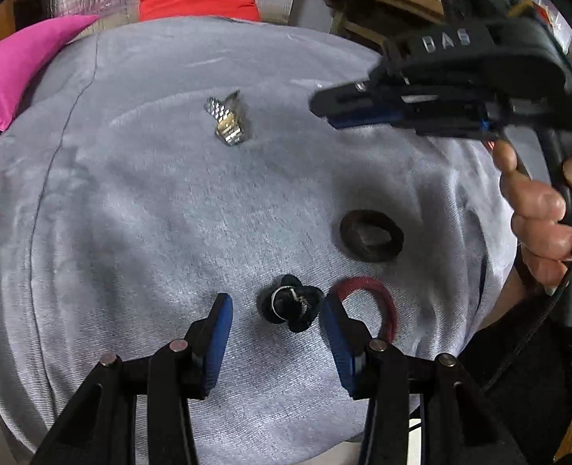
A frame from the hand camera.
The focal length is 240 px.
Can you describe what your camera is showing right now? A black gripper is held over a grey cloth with a dark scrunched hair tie, a dark band, a dark red band and a shiny metallic clip on it, while a person's hand holds a black device on the right.
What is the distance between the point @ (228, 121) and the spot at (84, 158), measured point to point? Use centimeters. 15.6 cm
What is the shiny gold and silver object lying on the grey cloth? It looks like a metallic hair clip.
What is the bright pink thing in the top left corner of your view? It looks like part of a pink cushion or piece of fabric.
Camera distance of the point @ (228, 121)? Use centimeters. 20.0 cm
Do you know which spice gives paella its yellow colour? Saffron
